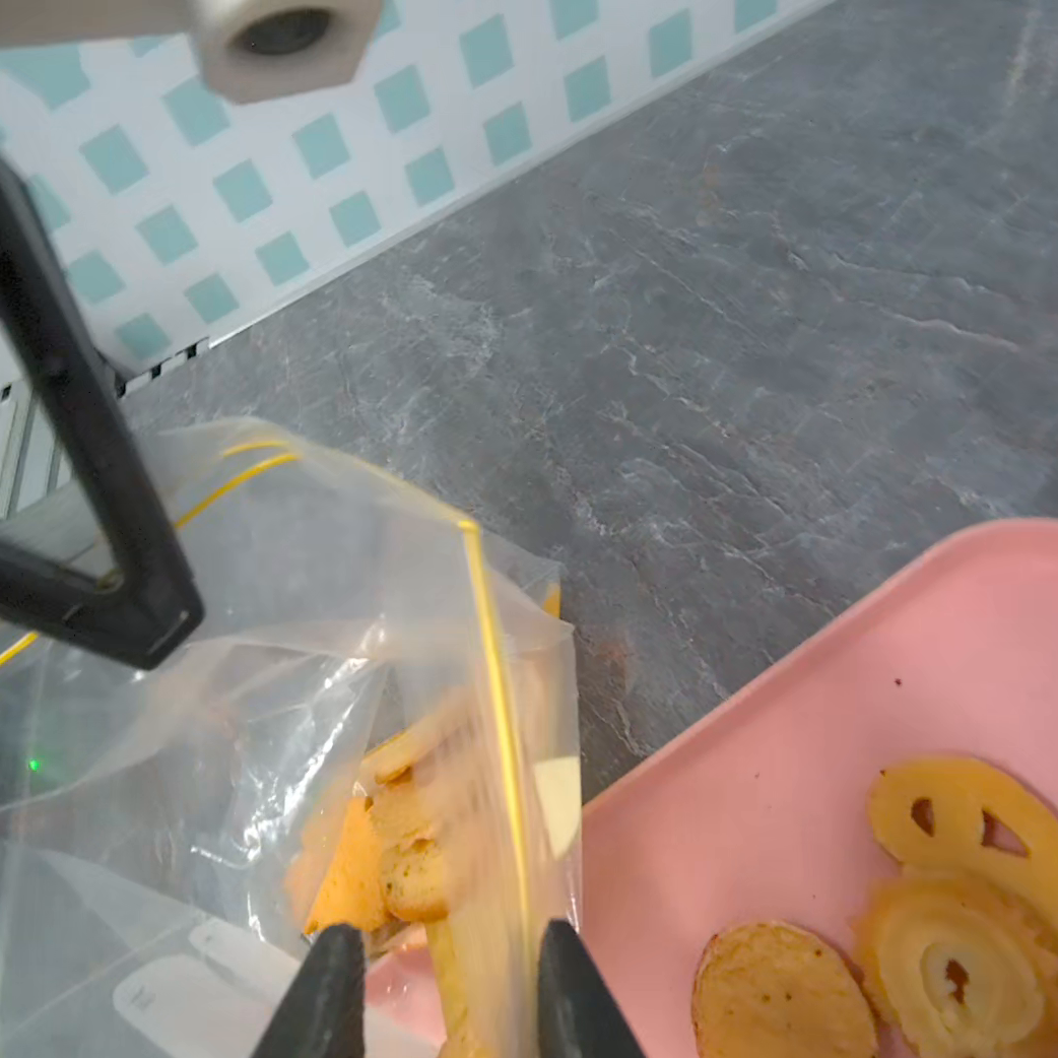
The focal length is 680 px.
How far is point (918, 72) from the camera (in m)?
0.331
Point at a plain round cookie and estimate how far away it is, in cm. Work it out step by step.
Pixel: (782, 1017)
Edge pixels: (697, 1049), (872, 1014)
Size in the image = √((872 - 697)² + (1049 - 1014)²) = 178 px
Physical size ≈ 4.1 cm
Distance from the camera = focal length × physical size / size in the image = 680 × 4.1 / 178 = 15.7 cm
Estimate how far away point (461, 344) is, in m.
0.352
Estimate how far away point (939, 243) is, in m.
0.276
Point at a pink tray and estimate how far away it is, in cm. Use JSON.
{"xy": [1046, 653], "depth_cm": 18.9}
